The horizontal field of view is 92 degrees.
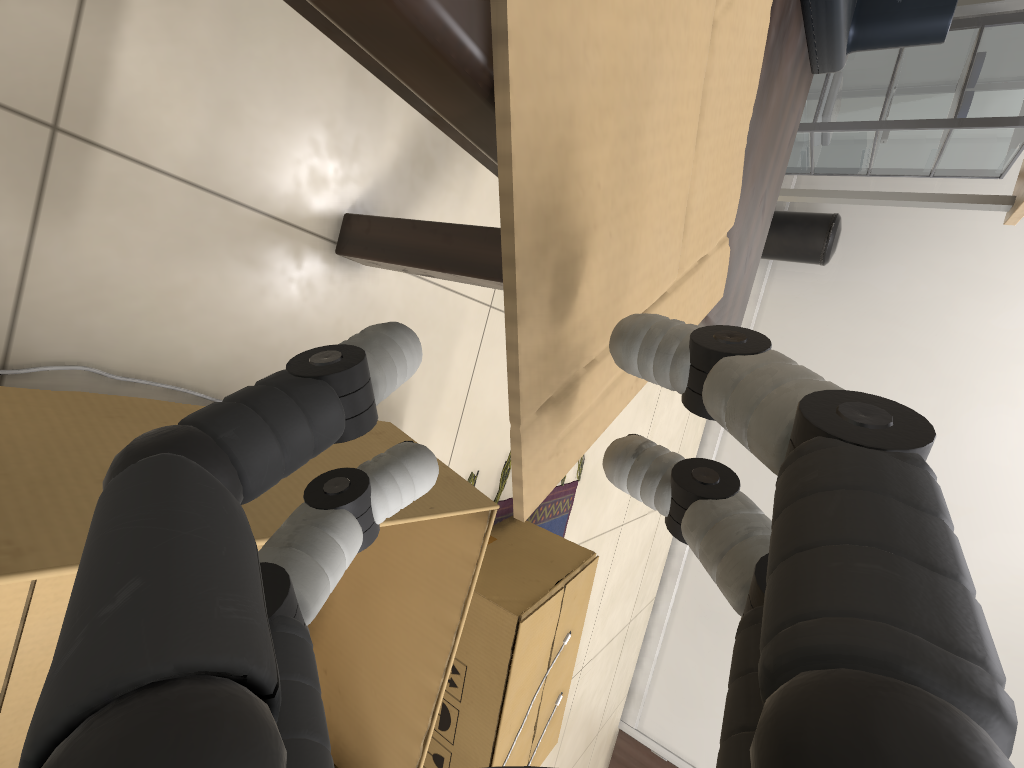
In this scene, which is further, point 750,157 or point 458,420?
point 458,420

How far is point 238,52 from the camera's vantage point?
46.7cm

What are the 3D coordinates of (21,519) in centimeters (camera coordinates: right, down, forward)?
(-24.6, 6.8, 24.8)

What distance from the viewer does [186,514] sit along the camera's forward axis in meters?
0.06

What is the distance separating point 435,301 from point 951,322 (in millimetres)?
2664

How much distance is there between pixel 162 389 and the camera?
0.48m

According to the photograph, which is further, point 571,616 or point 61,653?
point 571,616

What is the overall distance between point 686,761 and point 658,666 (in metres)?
0.48

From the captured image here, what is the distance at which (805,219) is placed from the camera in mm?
2391

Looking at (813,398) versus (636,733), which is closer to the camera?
(813,398)

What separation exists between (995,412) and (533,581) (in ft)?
8.16

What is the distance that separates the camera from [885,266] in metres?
2.46

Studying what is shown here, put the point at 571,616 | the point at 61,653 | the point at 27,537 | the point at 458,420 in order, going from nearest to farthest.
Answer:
the point at 61,653
the point at 27,537
the point at 458,420
the point at 571,616

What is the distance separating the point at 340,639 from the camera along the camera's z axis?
2.167 feet

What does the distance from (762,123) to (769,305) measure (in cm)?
273.6

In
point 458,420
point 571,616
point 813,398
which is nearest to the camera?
point 813,398

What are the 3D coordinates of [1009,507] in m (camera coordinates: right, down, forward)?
(2.160, 0.536, 2.147)

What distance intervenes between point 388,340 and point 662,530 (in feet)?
8.86

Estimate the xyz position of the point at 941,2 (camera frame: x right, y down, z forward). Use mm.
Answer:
(281, -249, 323)

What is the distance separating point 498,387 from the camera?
97.4cm

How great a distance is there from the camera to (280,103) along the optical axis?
0.51 m

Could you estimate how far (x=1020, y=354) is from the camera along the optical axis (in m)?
2.17

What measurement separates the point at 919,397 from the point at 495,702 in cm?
251.5
